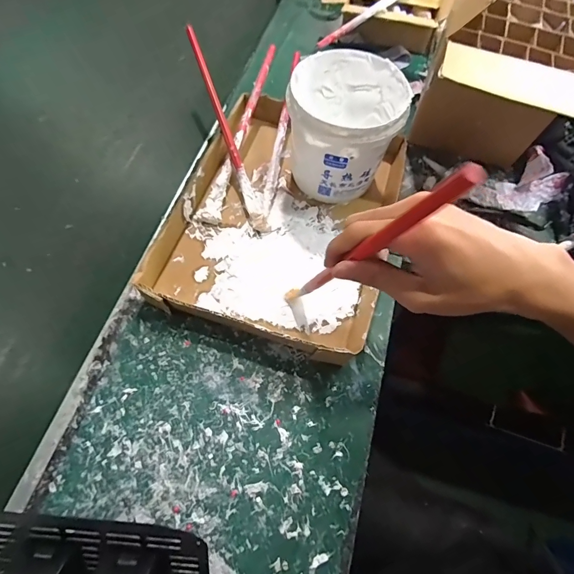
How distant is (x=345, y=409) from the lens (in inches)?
13.21

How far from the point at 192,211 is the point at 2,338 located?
0.915 m

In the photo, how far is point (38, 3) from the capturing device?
917mm

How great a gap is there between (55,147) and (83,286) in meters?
0.429

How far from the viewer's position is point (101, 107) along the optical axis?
3.604ft

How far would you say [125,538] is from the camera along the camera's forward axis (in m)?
0.226

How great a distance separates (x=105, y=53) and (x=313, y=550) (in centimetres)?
131.6

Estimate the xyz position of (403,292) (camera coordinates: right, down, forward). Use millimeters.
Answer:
(73, 3, 220)

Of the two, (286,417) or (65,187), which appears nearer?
(286,417)

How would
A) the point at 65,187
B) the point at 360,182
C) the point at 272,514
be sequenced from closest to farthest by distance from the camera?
the point at 272,514, the point at 360,182, the point at 65,187

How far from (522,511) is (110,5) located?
5.581 feet

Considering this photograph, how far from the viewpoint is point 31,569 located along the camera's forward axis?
0.222 metres

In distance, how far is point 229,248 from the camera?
40.5cm

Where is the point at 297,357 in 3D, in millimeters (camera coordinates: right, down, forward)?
(10, 71, 354)

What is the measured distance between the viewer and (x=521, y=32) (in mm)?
364

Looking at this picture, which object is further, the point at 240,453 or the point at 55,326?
the point at 55,326

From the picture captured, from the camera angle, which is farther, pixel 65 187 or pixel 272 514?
pixel 65 187

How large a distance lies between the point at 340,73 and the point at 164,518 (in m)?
0.476

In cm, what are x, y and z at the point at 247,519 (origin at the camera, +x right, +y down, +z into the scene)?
(-3.3, 19.4, 29.5)

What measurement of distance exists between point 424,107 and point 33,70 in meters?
1.084

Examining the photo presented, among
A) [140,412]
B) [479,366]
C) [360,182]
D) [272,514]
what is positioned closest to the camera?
[272,514]

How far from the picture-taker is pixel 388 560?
432 mm

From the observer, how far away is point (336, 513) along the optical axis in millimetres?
299
